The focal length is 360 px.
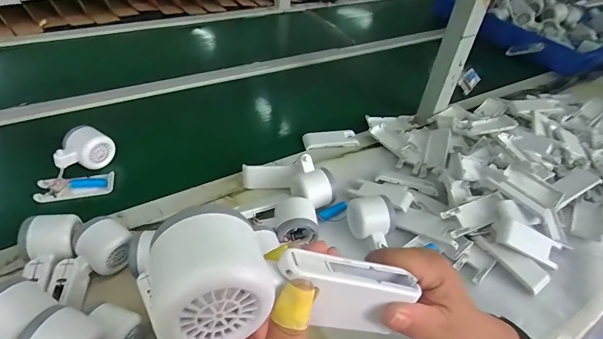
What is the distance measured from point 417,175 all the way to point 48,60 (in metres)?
1.365

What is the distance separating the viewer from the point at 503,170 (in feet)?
1.856

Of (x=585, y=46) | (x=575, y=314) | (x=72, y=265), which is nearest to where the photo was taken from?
(x=72, y=265)

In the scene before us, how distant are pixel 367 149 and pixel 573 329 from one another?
392mm

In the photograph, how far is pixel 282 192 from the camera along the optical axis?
0.569 metres

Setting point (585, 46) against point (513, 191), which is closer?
point (513, 191)

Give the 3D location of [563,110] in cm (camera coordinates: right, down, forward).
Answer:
(57.2, -13.0, 79.1)

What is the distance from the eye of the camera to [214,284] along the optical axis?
166mm

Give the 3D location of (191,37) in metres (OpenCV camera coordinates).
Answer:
(-0.357, -0.431, 1.179)

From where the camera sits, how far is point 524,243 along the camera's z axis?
498 mm

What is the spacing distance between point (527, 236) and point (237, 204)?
0.412m

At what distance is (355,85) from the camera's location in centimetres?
92.0

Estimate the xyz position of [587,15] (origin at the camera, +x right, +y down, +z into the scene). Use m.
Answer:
(0.830, -0.448, 1.053)

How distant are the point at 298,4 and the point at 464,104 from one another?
59.5 cm

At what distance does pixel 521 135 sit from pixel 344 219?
0.372 meters

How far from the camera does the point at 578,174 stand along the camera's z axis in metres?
0.621

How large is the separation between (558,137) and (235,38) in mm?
892

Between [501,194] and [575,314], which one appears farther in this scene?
[501,194]

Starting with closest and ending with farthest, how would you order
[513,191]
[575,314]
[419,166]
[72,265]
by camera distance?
[72,265], [575,314], [513,191], [419,166]

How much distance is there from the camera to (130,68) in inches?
52.34

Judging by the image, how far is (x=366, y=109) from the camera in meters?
0.947

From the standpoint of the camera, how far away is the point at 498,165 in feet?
1.889

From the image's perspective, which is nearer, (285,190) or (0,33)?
(285,190)
